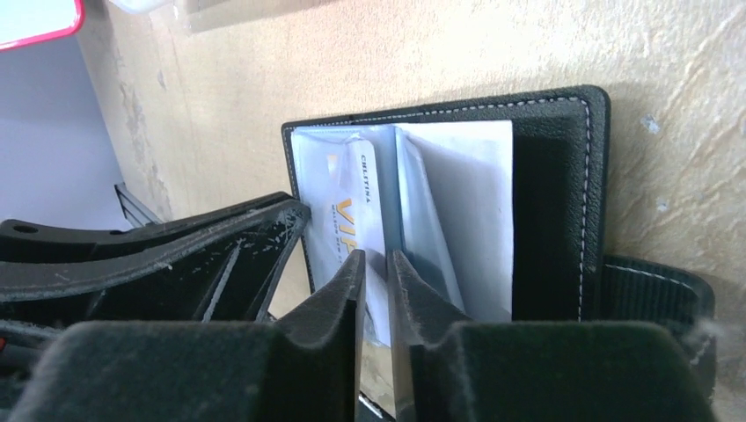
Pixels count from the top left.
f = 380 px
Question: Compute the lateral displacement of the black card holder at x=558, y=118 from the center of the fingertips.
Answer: To be in line with the black card holder at x=558, y=118, the fingertips should slide 4.7 centimetres to the right.

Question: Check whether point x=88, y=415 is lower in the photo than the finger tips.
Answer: Yes.

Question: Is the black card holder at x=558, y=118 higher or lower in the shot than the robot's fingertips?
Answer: In the shot, the black card holder at x=558, y=118 appears higher than the robot's fingertips.

